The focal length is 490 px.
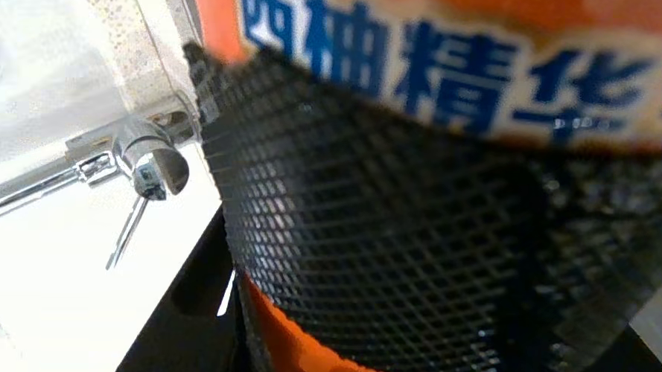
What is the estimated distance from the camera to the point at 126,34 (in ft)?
1.43

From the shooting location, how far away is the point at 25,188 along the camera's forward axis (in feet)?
1.25

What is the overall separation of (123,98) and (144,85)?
0.02 metres

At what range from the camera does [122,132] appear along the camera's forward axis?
0.41m

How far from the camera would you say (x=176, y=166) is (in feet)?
1.25

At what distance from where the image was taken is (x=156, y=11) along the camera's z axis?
0.41 m

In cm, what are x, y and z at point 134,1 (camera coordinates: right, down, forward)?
(-17.3, -16.2, 42.5)

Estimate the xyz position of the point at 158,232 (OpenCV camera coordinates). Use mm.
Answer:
(-188, 51, 525)

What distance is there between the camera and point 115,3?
420 mm

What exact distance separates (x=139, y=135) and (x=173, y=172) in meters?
0.04

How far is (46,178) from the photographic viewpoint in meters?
0.39

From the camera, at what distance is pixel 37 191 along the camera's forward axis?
386 millimetres

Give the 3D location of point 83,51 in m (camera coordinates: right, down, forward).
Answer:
(-0.220, -0.119, 0.427)

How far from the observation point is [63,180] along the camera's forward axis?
1.297 feet
